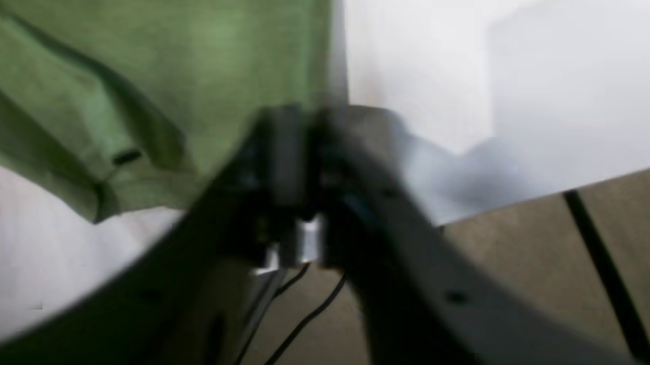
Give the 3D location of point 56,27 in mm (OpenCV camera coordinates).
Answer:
(-103, -59, 132)

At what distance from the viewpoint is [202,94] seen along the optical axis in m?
0.13

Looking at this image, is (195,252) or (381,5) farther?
(381,5)

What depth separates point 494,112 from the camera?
0.10 meters

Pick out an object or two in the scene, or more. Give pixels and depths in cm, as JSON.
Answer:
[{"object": "t-shirt", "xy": [106, 43], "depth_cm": 13.1}]

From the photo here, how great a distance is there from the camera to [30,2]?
0.13m

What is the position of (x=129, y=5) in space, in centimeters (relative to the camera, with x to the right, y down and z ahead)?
(-6.8, -6.1, 12.1)

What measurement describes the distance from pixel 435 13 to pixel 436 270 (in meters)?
0.07

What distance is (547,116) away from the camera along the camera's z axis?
10.0cm

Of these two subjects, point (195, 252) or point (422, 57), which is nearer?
point (195, 252)

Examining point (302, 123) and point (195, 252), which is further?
point (302, 123)

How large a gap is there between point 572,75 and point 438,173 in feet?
0.14

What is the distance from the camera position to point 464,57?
0.10 meters

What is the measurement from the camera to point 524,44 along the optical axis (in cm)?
9.3

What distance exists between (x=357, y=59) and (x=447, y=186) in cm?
4.8

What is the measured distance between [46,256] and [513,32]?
0.27 metres

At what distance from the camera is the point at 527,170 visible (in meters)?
0.11

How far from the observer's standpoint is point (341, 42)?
10.4 centimetres
